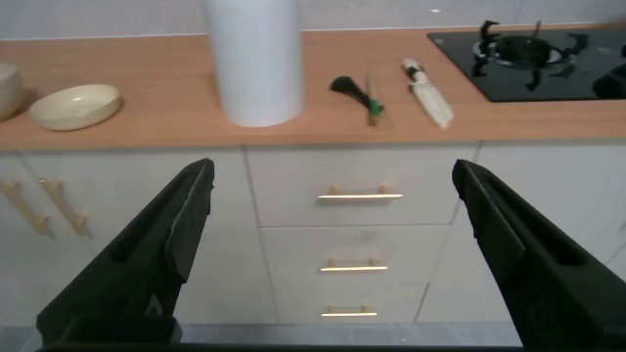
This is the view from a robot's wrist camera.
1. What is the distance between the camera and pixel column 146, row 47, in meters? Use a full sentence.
Along the camera's viewing axis, pixel column 146, row 47 is 0.789 meters out.
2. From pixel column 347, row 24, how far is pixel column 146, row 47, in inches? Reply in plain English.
Straight-line distance, pixel column 347, row 24 to pixel column 146, row 47: 20.2 inches.
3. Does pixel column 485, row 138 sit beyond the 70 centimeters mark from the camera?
No.
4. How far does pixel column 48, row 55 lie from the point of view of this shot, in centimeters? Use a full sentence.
Along the camera's viewing axis, pixel column 48, row 55 is 75.7 centimeters out.
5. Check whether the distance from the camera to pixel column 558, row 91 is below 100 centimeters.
Yes.
